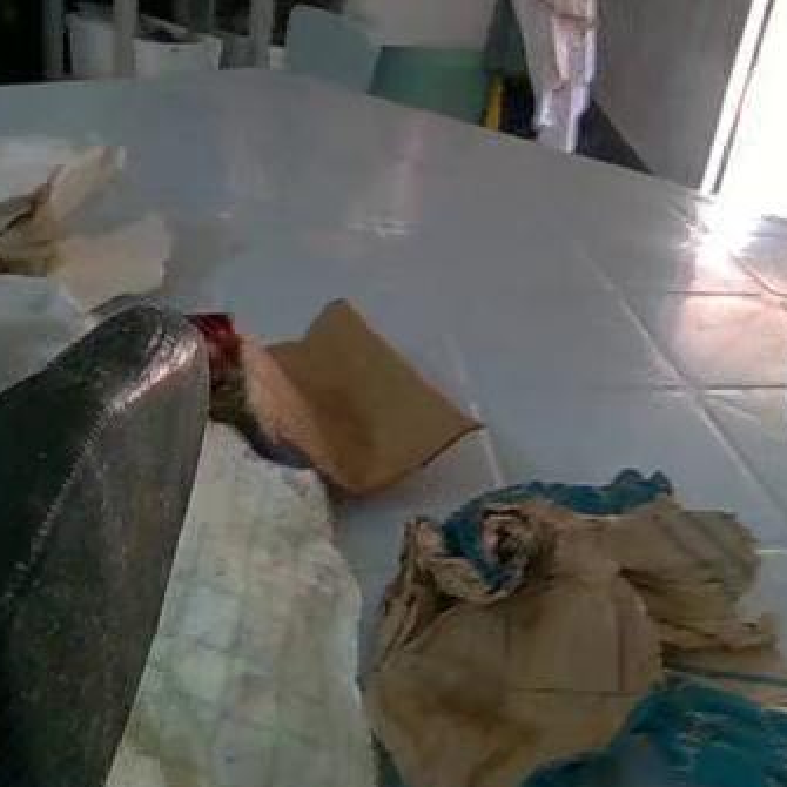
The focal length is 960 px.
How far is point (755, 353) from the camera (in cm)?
49.2
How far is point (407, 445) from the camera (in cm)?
31.6
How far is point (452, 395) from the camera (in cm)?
38.9
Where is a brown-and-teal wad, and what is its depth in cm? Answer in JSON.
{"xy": [576, 661], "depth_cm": 20.6}
